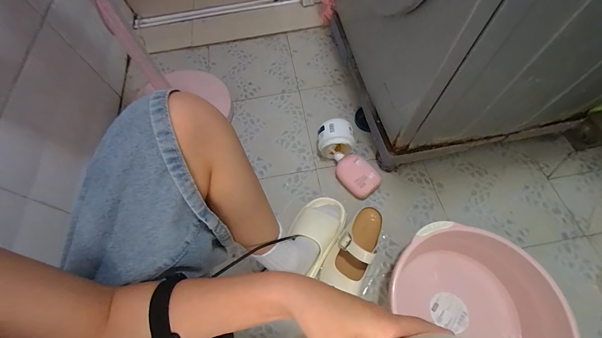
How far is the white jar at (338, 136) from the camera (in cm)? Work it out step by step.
Edges: (335, 118), (335, 157)
Real span ≈ 11.2 cm
Span in pixels = 157 − 118 = 39 px
Focal length ≈ 270 px
Depth = focal length × real span / span in pixels = 270 × 11.2 / 39 = 77.5 cm
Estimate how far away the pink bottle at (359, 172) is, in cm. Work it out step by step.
Edges: (332, 150), (373, 192)
Real span ≈ 16.0 cm
Span in pixels = √((373 − 332)² + (192 − 150)²) = 59 px
Depth = focal length × real span / span in pixels = 270 × 16.0 / 59 = 73.2 cm
